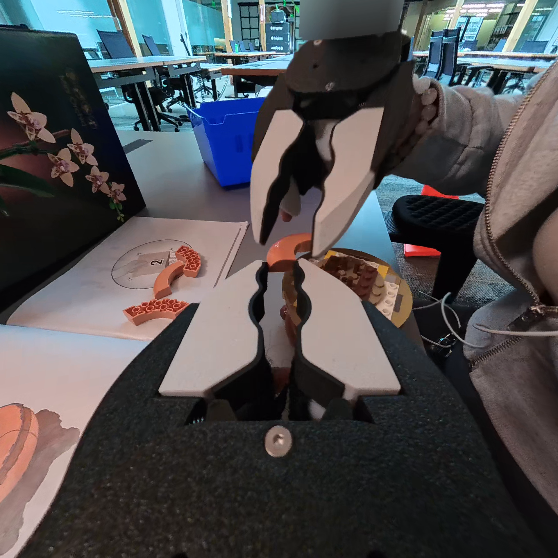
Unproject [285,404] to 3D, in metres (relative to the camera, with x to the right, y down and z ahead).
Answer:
(0.004, 0.086, 0.160)

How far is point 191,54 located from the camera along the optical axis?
4.90 metres

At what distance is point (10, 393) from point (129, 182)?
27.7cm

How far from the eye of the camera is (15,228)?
8.55 inches

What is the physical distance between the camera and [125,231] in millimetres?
318

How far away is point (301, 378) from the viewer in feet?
0.25

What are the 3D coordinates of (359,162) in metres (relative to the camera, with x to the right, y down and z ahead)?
(0.045, -0.066, 0.132)

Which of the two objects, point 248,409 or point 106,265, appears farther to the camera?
point 106,265

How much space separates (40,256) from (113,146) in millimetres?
160

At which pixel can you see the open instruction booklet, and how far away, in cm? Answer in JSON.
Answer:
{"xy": [90, 286], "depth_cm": 24.1}

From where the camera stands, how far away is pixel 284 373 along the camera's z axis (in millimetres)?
175

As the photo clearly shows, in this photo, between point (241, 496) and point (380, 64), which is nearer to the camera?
point (241, 496)

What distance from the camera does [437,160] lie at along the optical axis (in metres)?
0.22

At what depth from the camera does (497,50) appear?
4359 mm

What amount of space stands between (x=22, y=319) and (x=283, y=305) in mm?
235

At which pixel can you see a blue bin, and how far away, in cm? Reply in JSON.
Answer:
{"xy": [229, 142], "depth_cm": 35.8}

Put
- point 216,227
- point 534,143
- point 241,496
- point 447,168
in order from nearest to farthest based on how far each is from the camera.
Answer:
point 241,496 → point 534,143 → point 447,168 → point 216,227

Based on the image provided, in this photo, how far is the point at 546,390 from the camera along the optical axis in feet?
0.52

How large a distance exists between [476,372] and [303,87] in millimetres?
267

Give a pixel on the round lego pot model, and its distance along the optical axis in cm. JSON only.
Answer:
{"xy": [362, 286], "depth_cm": 14.4}
